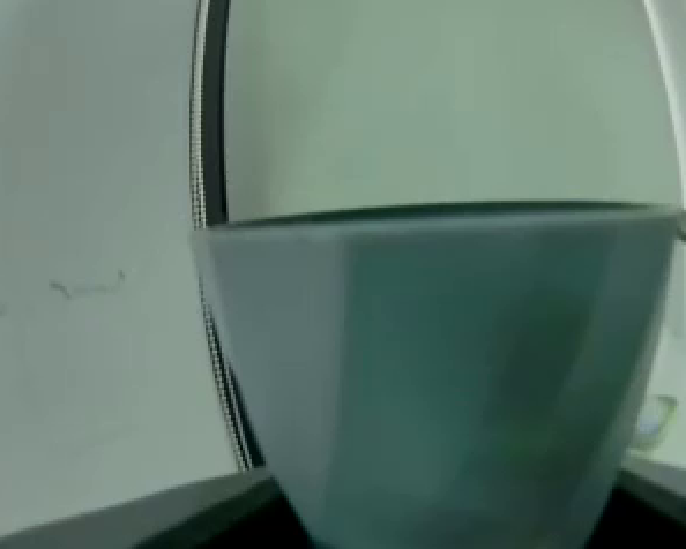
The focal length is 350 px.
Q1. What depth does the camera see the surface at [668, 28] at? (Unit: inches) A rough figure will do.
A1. ~37 in.

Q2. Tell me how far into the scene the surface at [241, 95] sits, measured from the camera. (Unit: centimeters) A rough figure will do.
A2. ~34 cm.

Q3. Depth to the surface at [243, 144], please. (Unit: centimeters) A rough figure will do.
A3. ~34 cm.

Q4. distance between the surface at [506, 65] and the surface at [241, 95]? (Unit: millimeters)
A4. ~450 mm.

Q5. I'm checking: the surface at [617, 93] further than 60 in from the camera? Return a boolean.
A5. False

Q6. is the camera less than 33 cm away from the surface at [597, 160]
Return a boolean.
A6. False

